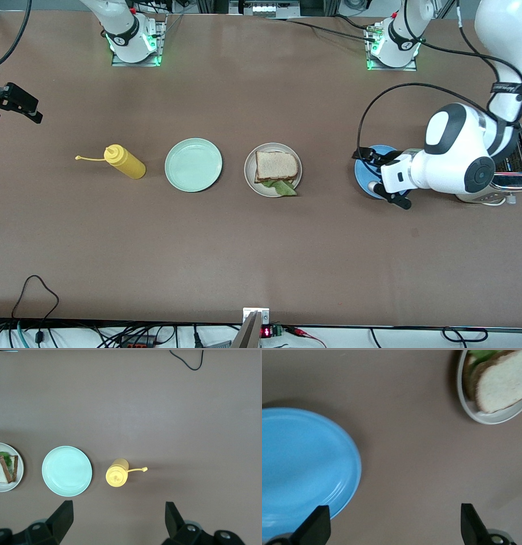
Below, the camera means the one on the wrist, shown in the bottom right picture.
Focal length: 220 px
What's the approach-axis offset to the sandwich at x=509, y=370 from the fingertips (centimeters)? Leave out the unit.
18.6
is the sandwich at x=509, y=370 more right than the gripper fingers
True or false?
true
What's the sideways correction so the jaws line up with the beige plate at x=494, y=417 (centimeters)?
right by 17.0
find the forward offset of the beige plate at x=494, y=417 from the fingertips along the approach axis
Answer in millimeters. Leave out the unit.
263
